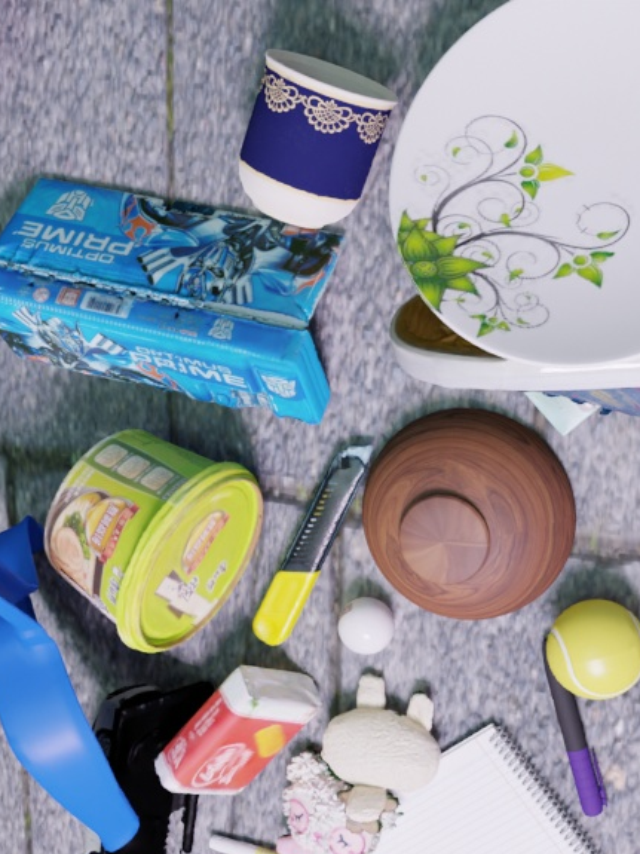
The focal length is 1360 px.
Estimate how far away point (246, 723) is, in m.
0.986
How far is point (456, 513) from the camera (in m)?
0.865
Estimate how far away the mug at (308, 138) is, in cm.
86.0
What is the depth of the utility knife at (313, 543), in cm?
96.8
